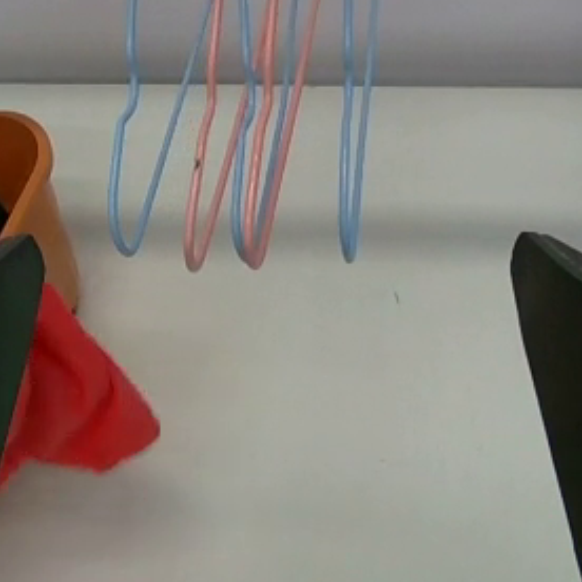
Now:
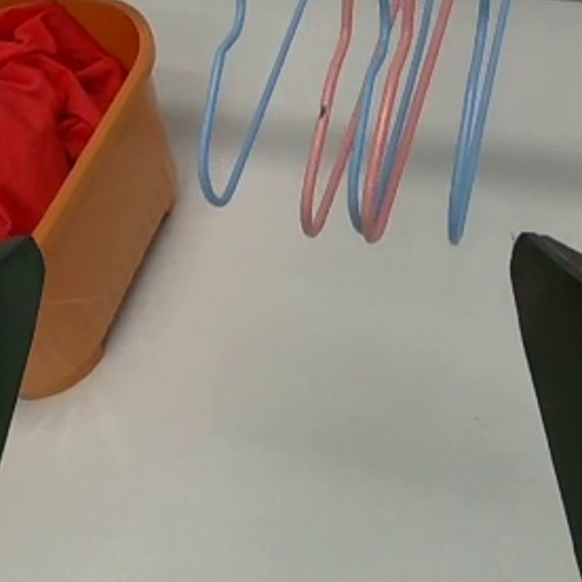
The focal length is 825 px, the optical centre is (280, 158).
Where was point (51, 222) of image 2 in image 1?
out of view
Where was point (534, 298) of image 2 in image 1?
on the gripper
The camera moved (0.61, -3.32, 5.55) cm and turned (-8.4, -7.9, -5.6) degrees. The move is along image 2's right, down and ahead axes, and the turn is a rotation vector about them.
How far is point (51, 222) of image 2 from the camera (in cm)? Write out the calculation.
Match in image 1: out of view, so can't triangulate
Depth ~ 47.2 cm
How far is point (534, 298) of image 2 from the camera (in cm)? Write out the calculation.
Match in image 1: it moves with the camera, so can't triangulate
Depth ~ 13.9 cm
